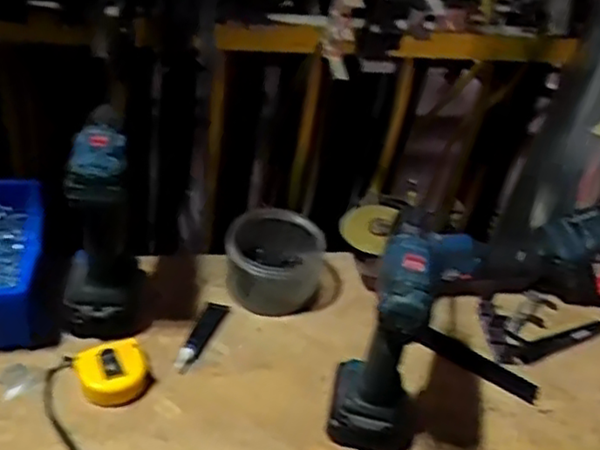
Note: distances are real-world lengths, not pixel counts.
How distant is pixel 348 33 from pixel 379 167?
14.82 inches

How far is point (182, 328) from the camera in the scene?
29.79 inches

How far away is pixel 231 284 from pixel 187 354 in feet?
0.385

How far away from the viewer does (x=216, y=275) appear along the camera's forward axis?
2.781ft

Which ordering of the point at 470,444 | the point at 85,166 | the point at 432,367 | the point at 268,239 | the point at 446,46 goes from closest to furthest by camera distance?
the point at 85,166 → the point at 470,444 → the point at 432,367 → the point at 268,239 → the point at 446,46

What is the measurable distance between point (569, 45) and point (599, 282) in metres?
0.331

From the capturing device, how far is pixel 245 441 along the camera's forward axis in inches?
25.84

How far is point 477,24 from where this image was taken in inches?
37.13

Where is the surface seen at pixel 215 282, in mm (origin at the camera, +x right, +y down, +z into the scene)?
(-105, 72, 831)

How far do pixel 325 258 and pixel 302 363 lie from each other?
0.589ft

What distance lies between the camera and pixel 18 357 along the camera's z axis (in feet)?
2.245

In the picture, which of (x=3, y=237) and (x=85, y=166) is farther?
(x=3, y=237)

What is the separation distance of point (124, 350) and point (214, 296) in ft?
0.516

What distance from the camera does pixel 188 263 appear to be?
84.5cm

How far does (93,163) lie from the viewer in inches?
23.97

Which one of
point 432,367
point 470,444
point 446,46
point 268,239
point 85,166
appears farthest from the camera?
point 446,46

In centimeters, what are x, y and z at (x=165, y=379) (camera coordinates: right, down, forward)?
(-14.1, 16.2, 69.6)

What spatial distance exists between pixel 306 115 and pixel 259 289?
1.299 ft

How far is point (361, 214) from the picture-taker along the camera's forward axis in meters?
0.814

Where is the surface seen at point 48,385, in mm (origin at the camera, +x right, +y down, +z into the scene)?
(-251, 160, 660)

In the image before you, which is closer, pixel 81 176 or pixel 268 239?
pixel 81 176

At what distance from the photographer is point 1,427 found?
2.049 feet

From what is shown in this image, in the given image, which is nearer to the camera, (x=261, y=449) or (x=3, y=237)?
(x=261, y=449)
